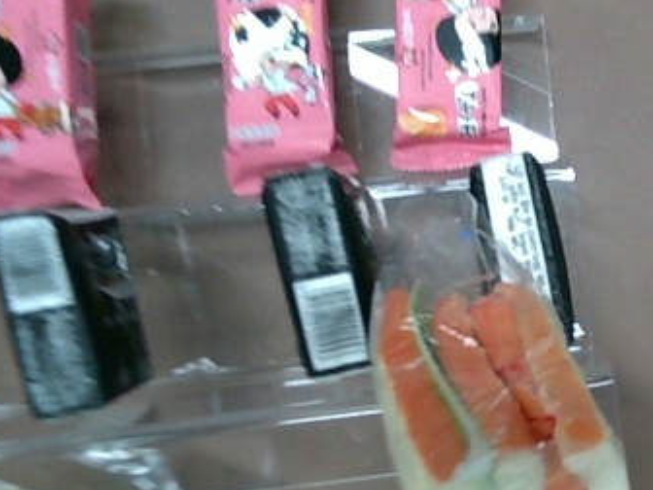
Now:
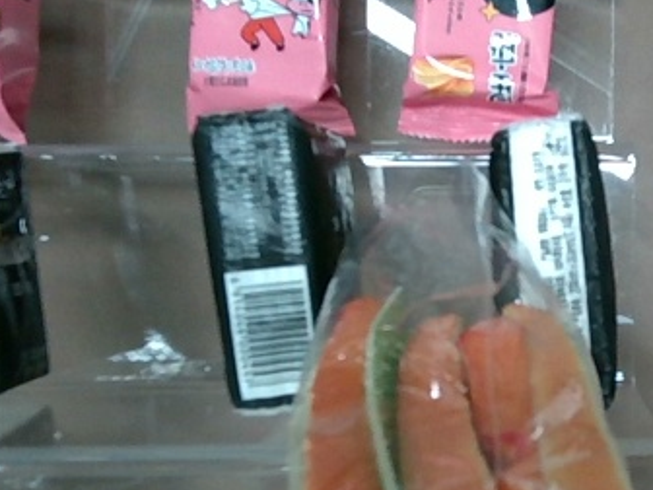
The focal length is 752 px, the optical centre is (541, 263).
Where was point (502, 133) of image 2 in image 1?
[476, 166]
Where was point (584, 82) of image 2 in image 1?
[530, 111]
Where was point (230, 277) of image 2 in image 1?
[298, 285]
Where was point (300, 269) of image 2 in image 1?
[346, 275]
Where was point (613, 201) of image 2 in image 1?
[560, 204]
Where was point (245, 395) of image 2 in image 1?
[317, 367]
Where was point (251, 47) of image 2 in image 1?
[274, 116]
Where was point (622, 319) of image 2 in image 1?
[581, 296]
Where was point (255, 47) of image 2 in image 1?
[277, 116]
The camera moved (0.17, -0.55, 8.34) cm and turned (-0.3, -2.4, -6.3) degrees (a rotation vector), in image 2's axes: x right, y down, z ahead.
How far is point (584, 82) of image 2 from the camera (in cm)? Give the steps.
In image 1: (530, 111)
Lens distortion: small
Without the rotation = (530, 111) rotated by (0.3, 2.4, 6.3) degrees = (578, 108)
Shift in y = 108 − 82 = 26 px
Pixels from centre = 108 − 263 = -155 px
Depth = (focal length × move down − pixels from centre × move ahead) / shift = (752 × (-0.55) − (-155) × 8.34) / 26 = (-413.6 − (-1292.7)) / 26 = 879.1 / 26 = 33.8 cm
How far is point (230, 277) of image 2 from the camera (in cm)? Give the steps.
In image 1: (298, 285)
Lens distortion: small
Without the rotation = (298, 285) rotated by (0.3, 2.4, 6.3) degrees = (332, 256)
Shift in x = 332 − 230 = 102 px
Pixels from centre = 332 − 541 = -209 px
Depth = (focal length × move right − pixels from centre × move ahead) / shift = (752 × 0.17 − (-209) × 8.34) / 102 = (127.84 − (-1743.06)) / 102 = 1870.9 / 102 = 18.3 cm
